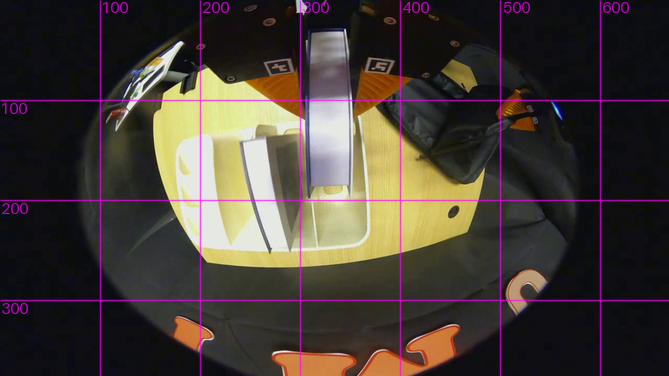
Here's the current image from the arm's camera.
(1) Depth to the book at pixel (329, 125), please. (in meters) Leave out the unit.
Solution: 0.115
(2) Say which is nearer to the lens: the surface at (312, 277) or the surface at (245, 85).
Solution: surface at (245, 85)
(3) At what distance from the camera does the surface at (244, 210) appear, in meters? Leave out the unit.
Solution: 0.322
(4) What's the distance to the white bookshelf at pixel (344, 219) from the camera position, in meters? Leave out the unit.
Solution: 0.334
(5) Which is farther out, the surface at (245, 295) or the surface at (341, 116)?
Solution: surface at (245, 295)
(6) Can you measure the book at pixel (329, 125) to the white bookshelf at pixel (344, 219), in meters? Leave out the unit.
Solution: 0.256
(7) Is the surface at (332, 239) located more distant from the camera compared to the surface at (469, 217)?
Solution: No.
